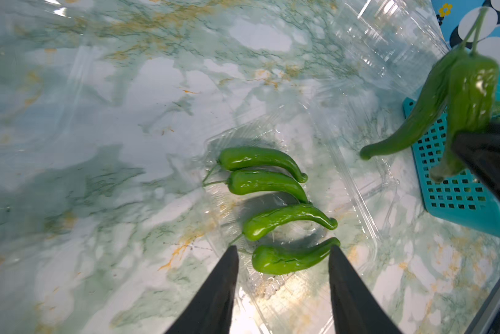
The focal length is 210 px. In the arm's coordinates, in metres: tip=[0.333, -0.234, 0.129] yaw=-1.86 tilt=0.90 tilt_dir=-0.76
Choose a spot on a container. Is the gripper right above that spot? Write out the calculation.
Container: at (291, 302)
Where the gripper would land: (218, 232)
Offset right in the picture ≈ 0.078 m
Offset up in the picture ≈ -0.066 m
Picture right, in the arm's axes = (cos(yaw), sin(yaw)) = (cos(-1.86), sin(-1.86)) = (-0.285, -0.958)
Picture up, in the arm's axes = (-sin(yaw), cos(yaw)) = (0.958, -0.285)
Move = offset right * picture right + offset up * picture up = 0.078 * (-0.285, -0.958) + (-0.066) * (0.958, -0.285) = (-0.085, -0.056) m
Target = tip + move = (0.333, -0.234) + (-0.085, -0.056) = (0.248, -0.290) m
Length of the move = sqrt((-0.085)^2 + (-0.056)^2) = 0.102 m
Lined up (within 0.02 m)? 0.102 >= 0.02, so no
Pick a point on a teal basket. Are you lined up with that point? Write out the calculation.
Teal basket: at (458, 201)
Where the gripper would land: (218, 232)
Offset right in the picture ≈ 0.319 m
Offset up in the picture ≈ 0.026 m
Picture right, in the arm's axes = (cos(yaw), sin(yaw)) = (cos(-1.86), sin(-1.86)) = (-0.285, -0.958)
Picture up, in the arm's axes = (-sin(yaw), cos(yaw)) = (0.958, -0.285)
Move = offset right * picture right + offset up * picture up = 0.319 * (-0.285, -0.958) + 0.026 * (0.958, -0.285) = (-0.066, -0.313) m
Target = tip + move = (0.333, -0.234) + (-0.066, -0.313) = (0.267, -0.547) m
Length of the move = sqrt((-0.066)^2 + (-0.313)^2) = 0.320 m
Lined up (within 0.02 m)? 0.320 >= 0.02, so no
